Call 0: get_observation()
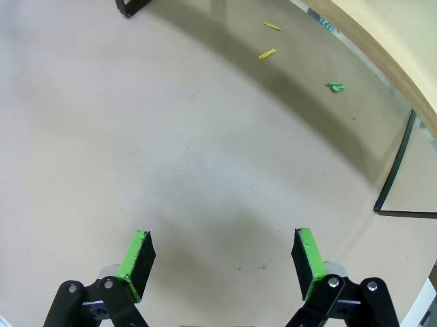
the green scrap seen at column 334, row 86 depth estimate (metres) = 0.277
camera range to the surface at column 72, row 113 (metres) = 0.233
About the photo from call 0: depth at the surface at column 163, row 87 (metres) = 0.249
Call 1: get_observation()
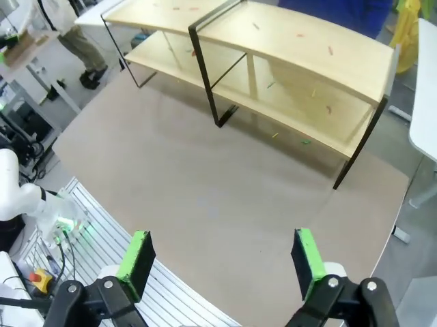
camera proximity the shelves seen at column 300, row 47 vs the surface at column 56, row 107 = shelves seen at column 300, row 47
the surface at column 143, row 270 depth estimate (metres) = 0.112
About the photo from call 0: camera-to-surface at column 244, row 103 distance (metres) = 0.258
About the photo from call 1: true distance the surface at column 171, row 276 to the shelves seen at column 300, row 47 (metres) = 0.715
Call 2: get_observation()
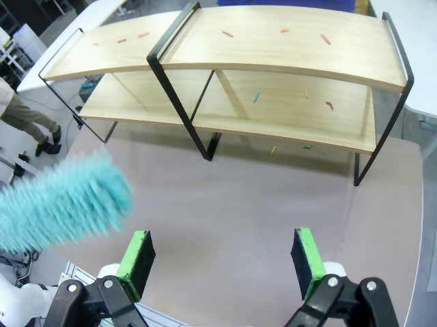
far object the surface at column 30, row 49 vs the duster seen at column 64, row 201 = surface at column 30, row 49
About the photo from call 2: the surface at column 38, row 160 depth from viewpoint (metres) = 2.195
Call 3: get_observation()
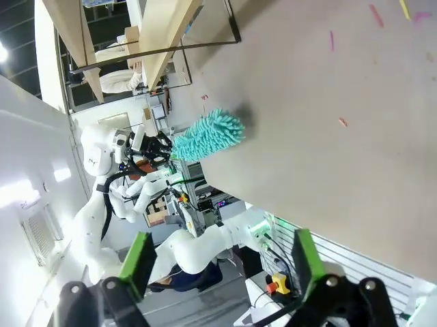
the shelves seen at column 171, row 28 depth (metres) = 0.394
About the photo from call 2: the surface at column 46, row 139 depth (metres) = 2.099
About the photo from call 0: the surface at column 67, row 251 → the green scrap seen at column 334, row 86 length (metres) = 0.369
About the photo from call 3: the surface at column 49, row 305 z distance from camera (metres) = 1.915
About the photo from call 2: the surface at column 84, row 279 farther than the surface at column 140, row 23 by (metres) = 0.265
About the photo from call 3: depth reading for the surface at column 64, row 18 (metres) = 0.241
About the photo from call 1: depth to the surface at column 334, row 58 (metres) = 0.382
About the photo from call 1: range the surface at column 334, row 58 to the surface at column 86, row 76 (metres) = 2.746
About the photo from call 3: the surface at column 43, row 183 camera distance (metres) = 3.133
